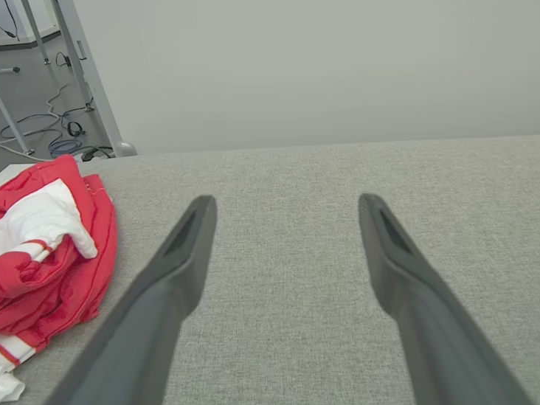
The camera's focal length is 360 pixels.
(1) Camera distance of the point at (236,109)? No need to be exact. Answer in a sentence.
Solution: The point at (236,109) sits about 68 cm away.
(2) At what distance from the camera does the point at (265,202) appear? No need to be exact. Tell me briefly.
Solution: Somewhere near 36 cm.
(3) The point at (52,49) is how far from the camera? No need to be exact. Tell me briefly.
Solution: 236 cm, roughly.
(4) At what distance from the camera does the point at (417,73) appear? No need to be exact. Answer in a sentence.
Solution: It's roughly 60 cm from the lens.
